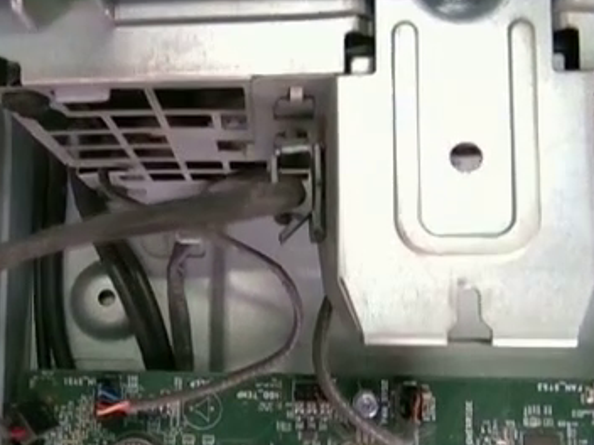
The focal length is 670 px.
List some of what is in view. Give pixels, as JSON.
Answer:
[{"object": "cables", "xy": [156, 213]}]

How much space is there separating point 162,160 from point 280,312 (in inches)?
2.51

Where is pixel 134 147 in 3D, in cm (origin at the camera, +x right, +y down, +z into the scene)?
(-4.5, -2.1, 18.3)

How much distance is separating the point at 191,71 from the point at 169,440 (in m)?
0.116

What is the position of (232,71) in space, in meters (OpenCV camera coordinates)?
(-0.013, -0.030, 0.140)

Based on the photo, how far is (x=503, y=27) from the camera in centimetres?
14.0

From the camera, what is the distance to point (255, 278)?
22.4cm

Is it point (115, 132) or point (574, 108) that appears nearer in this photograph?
point (574, 108)

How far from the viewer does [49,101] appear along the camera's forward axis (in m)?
0.148

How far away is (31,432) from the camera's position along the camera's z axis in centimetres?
17.6

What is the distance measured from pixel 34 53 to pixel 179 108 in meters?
0.034

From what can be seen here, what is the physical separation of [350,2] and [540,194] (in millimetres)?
52

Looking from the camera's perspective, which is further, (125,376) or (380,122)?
(125,376)

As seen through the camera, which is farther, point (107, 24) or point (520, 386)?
point (520, 386)

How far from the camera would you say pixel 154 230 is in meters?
0.128

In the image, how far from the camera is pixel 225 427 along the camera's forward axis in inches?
7.90

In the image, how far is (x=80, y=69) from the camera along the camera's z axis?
13.8 centimetres

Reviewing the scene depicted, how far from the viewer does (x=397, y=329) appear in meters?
0.128
